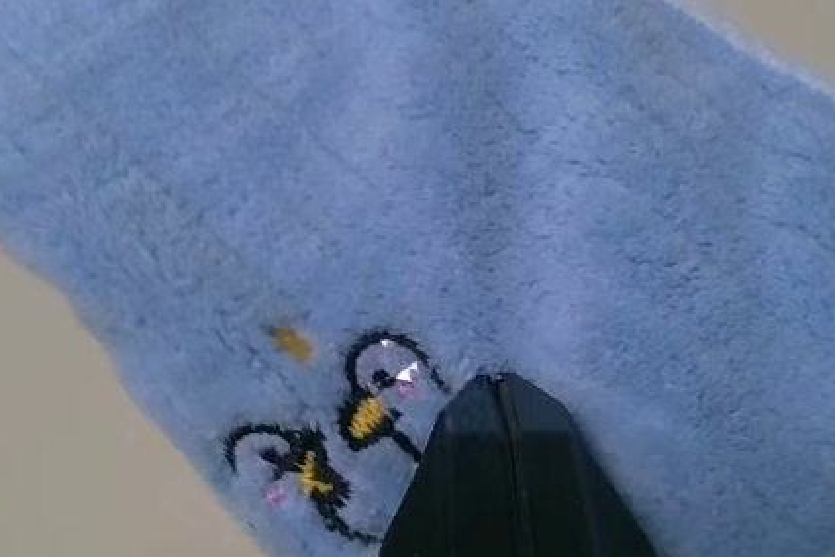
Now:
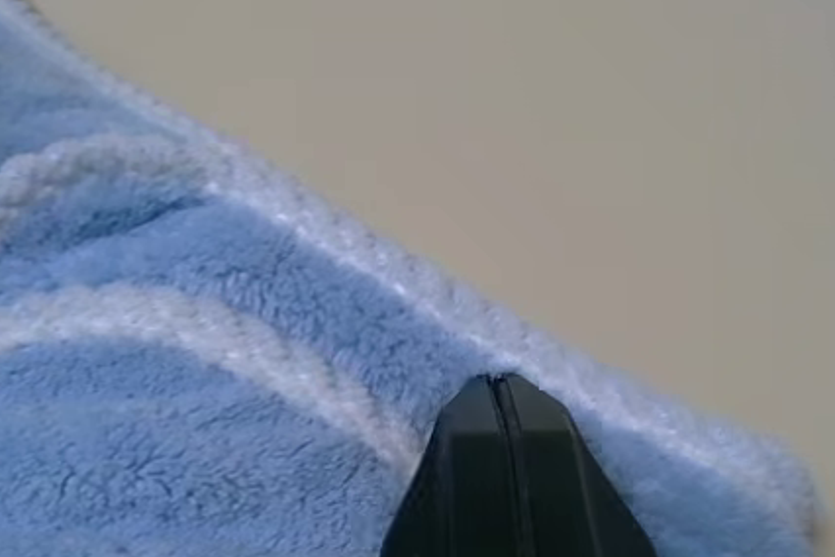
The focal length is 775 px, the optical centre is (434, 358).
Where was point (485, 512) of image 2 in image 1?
on the gripper
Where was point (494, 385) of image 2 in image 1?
on the gripper
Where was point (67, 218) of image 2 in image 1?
out of view
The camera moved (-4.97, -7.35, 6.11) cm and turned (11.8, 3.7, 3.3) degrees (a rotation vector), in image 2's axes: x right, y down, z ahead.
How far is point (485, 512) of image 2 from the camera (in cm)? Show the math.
In image 1: it moves with the camera, so can't triangulate
Depth by eye ≈ 9.0 cm
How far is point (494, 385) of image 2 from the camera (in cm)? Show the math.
In image 1: it moves with the camera, so can't triangulate
Depth by eye ≈ 11.4 cm
